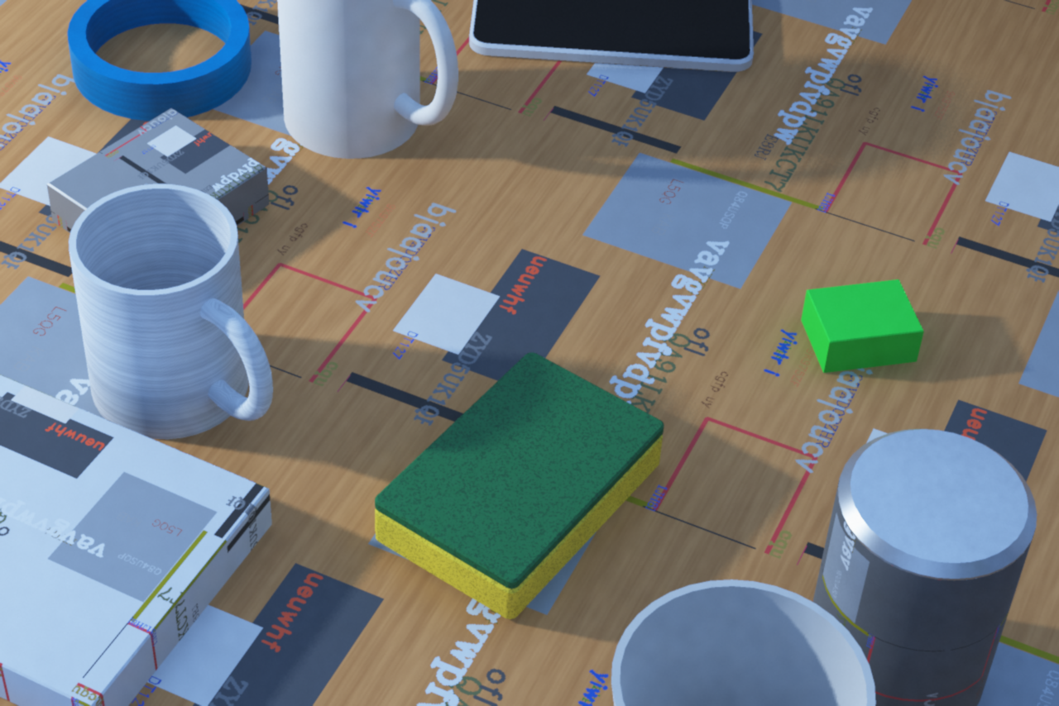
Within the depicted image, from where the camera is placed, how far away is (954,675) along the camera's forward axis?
802 millimetres

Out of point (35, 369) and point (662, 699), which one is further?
point (35, 369)

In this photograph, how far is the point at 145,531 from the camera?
86.3cm

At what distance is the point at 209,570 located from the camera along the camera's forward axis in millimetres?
856

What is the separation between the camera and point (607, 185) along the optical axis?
1.068 m

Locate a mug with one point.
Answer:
(361, 73)

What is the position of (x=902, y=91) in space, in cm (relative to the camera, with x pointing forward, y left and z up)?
(113.3, -20.2, 14.2)

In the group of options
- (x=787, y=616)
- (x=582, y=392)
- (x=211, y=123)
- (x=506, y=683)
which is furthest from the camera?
(x=211, y=123)

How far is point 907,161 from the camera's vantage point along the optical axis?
1.091 metres

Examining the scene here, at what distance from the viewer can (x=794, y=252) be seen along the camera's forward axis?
1.037 meters

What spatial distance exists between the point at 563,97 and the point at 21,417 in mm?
359

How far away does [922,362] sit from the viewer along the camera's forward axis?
0.986 m

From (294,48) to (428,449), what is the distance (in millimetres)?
250

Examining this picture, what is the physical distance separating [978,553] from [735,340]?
0.830ft

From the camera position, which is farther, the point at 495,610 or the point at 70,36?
the point at 70,36

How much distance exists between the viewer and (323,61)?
1.034 meters

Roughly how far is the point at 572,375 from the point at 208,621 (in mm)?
195

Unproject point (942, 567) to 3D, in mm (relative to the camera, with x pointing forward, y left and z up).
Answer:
(757, -149, -78)
